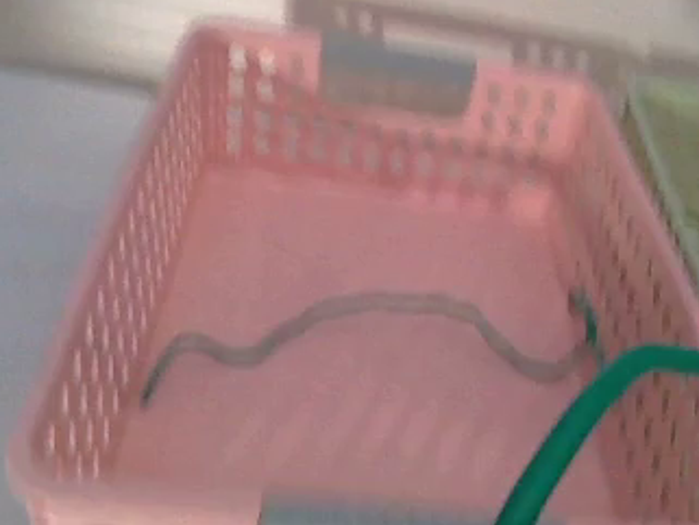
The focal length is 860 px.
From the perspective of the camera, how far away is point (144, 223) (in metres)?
0.34

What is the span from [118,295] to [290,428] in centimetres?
8.4

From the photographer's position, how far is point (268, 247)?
1.403 ft

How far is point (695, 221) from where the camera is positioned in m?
0.49

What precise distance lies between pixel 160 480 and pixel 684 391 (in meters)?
0.19

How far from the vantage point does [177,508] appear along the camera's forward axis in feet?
0.69

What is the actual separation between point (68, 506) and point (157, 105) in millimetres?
197

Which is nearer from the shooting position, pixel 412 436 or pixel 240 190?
pixel 412 436

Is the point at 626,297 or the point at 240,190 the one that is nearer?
the point at 626,297

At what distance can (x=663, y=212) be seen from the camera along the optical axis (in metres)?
0.36

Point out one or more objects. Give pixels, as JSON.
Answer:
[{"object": "green cable", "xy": [593, 412]}]

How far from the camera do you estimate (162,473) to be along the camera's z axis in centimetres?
31.2

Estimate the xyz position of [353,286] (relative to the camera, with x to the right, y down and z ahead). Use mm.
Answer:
(3, 12, 412)

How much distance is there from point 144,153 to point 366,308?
125mm

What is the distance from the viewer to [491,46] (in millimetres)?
531

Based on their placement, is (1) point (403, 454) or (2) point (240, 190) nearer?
(1) point (403, 454)

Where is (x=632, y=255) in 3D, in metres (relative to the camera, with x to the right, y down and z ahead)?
(0.120, -0.003, 0.355)

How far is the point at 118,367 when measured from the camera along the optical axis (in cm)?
31.2
